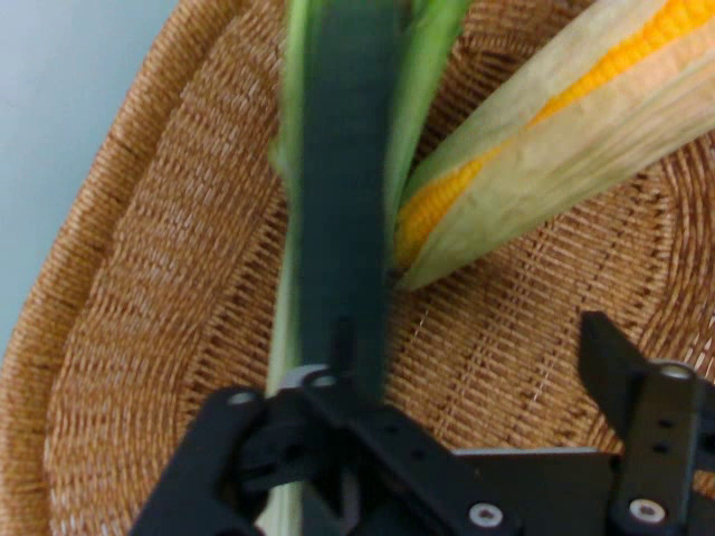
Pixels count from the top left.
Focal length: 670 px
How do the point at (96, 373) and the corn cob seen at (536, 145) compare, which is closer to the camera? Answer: The corn cob seen at (536, 145)
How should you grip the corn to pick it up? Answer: Gently but firmly, across its width
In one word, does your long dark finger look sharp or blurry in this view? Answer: Blurry
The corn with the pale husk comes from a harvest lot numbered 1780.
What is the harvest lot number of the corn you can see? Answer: The corn's harvest lot number is 1780.
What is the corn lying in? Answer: A woven basket
